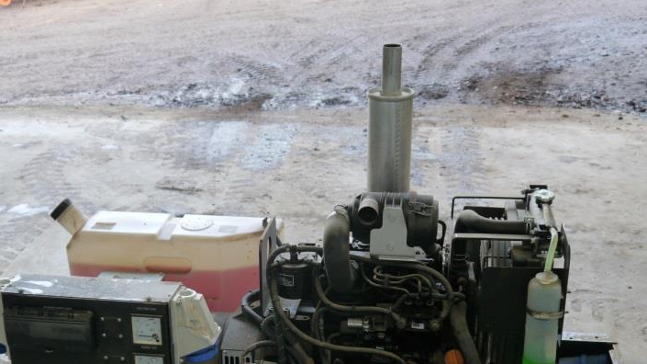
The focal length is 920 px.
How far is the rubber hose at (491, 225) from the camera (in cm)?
215.3
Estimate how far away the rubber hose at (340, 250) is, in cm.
216.0
